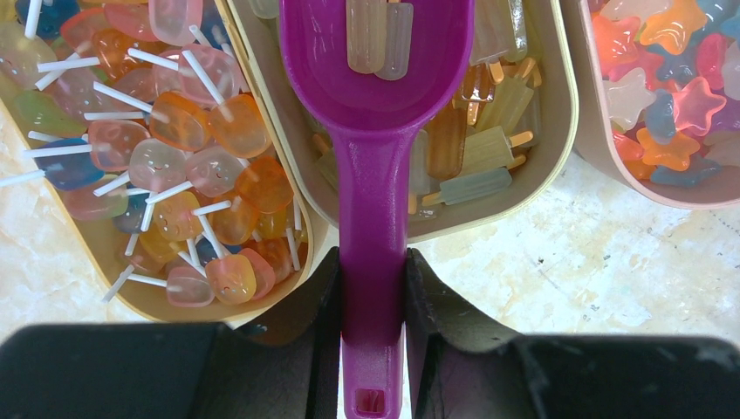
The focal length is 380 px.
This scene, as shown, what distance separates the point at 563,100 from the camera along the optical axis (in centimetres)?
12.8

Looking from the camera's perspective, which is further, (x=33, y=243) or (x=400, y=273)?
(x=33, y=243)

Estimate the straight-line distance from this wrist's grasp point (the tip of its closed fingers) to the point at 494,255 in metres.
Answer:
0.072

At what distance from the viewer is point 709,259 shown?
0.180 meters

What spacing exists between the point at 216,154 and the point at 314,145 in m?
0.038

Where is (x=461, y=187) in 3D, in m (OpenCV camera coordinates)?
(0.034, -0.009, 0.152)

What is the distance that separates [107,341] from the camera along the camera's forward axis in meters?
0.033

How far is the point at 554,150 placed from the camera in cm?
13.4

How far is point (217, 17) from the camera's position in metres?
0.135

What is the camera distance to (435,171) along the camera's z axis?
0.497 ft

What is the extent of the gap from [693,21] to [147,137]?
21.0cm

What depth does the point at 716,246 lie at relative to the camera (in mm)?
177

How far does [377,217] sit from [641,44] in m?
0.116

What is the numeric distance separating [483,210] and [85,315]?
0.795 ft

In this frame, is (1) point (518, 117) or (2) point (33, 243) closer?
(1) point (518, 117)

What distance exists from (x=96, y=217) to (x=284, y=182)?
0.081m

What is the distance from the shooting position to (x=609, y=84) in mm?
136

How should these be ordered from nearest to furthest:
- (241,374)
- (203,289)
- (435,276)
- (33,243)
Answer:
1. (241,374)
2. (435,276)
3. (203,289)
4. (33,243)

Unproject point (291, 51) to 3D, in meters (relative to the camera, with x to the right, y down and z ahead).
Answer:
(-0.025, -0.046, 0.108)

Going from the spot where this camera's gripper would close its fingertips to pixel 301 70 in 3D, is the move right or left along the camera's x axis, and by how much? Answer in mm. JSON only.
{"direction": "left", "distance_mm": 22}

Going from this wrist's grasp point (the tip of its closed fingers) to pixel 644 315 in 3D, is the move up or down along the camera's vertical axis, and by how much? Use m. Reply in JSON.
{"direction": "down", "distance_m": 0.035}

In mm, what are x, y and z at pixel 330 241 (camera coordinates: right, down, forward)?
(-24, 16, 195)

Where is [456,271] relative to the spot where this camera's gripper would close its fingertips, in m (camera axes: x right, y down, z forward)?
(0.042, 0.012, 0.045)

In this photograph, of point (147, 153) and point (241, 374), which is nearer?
point (241, 374)

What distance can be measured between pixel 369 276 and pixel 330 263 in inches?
0.56

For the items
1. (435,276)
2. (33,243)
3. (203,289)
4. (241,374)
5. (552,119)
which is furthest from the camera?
(33,243)

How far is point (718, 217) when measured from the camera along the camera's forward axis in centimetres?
17.3
